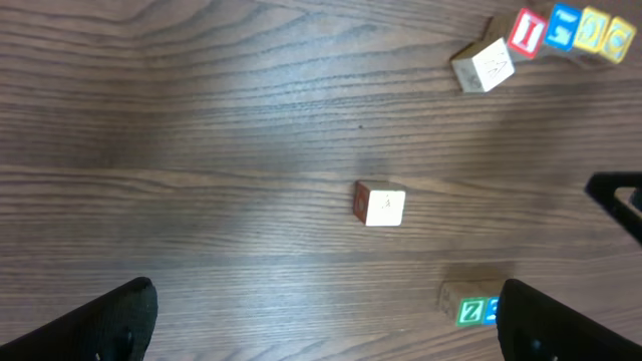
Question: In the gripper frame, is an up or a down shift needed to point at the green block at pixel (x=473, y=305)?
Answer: To aim directly at the green block at pixel (x=473, y=305), the end effector must shift, in its own frame, down.

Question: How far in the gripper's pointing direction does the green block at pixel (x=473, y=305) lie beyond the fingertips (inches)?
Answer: 6.1 inches more.

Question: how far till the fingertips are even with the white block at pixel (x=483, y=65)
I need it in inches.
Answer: 7.6 inches forward.

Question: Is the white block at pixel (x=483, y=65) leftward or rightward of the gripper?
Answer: Hmm, right.

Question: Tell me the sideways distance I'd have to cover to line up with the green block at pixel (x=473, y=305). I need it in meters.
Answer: Roughly 0.145 meters right for the green block at pixel (x=473, y=305).

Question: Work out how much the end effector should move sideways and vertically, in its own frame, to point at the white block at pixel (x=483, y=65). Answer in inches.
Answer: Aligning the claw with the white block at pixel (x=483, y=65) in gripper coordinates takes 4.9 inches right and 1.7 inches up.

